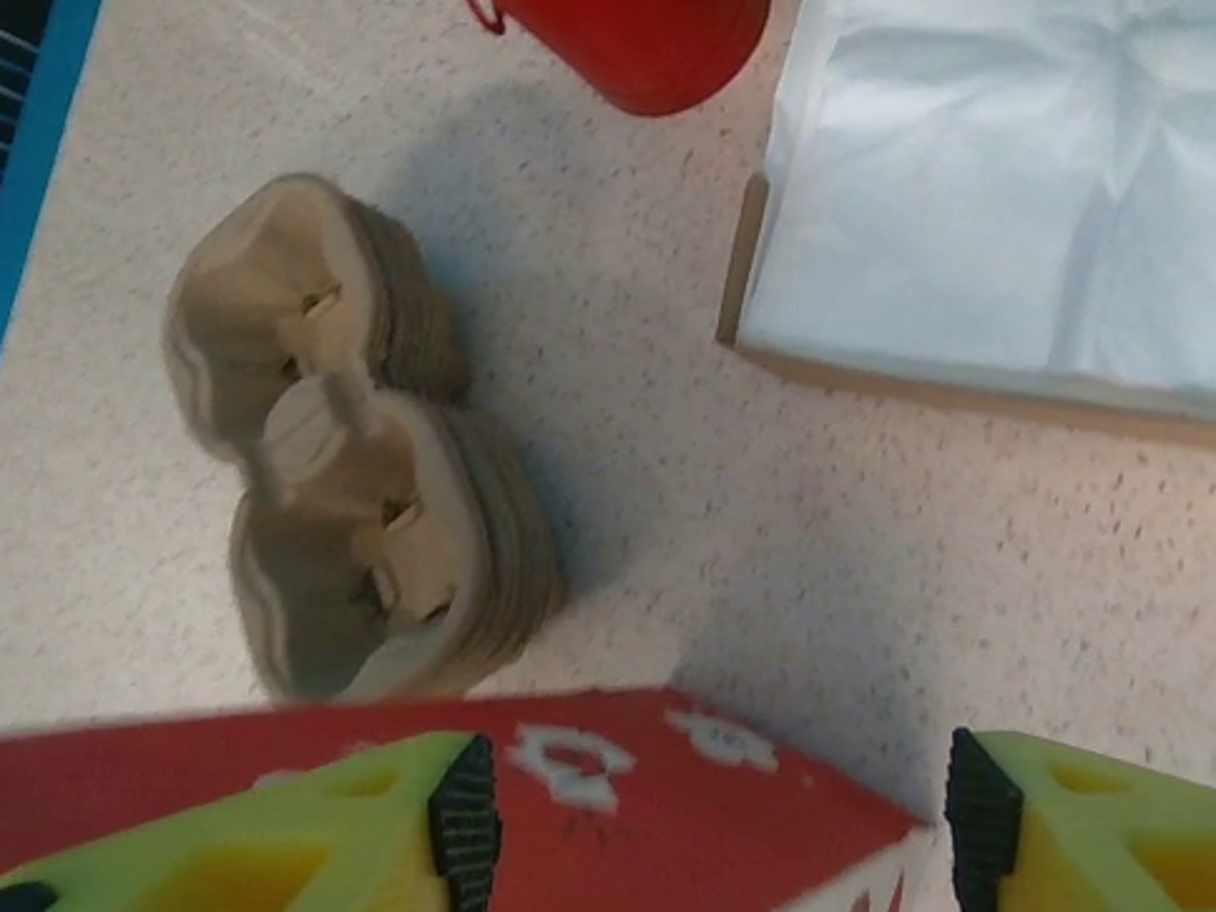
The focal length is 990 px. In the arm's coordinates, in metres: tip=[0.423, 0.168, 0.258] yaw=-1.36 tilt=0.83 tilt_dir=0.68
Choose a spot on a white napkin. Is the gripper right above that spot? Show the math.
White napkin: pixel (1139, 109)
Spot straight below the gripper: (1068, 703)
Error right in the picture: about 0.043 m
Error up in the picture: about 0.168 m
Picture right, in the arm's axes = (cos(yaw), sin(yaw)) = (cos(-1.36), sin(-1.36)) = (0.209, -0.978)
Picture up, in the arm's axes = (-sin(yaw), cos(yaw)) = (0.978, 0.209)
Move = error right * picture right + error up * picture up = 0.043 * (0.209, -0.978) + 0.168 * (0.978, 0.209) = (0.173, -0.007) m
Goal = tip + move = (0.423, 0.168) + (0.173, -0.007) = (0.596, 0.161) m
Distance to move = sqrt(0.173^2 + (-0.007)^2) = 0.173 m
Lined up (within 0.02 m)? 0.173 >= 0.02, so no
